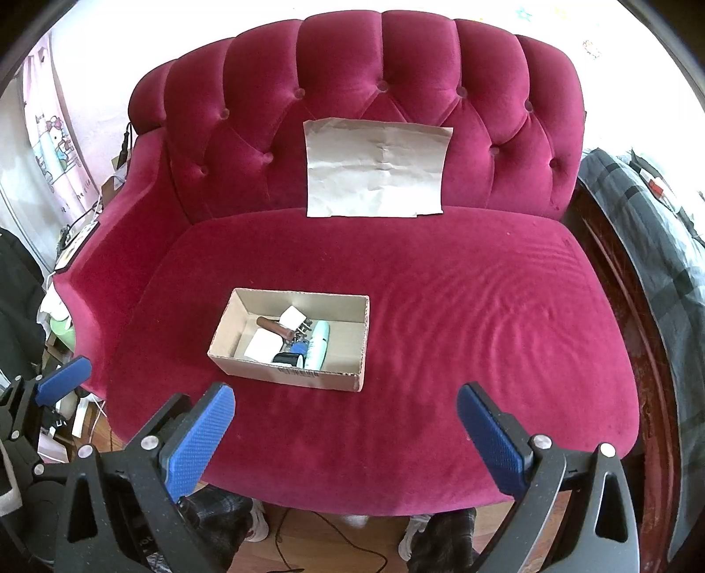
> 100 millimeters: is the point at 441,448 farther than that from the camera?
yes
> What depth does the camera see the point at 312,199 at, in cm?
I'd say 58.5 centimeters.
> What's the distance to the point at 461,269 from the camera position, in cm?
I'd say 47.0 centimeters.
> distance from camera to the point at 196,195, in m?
0.619 meters.
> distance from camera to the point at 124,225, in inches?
About 17.5 inches.
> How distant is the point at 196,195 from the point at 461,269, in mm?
Just about 686 millimeters.
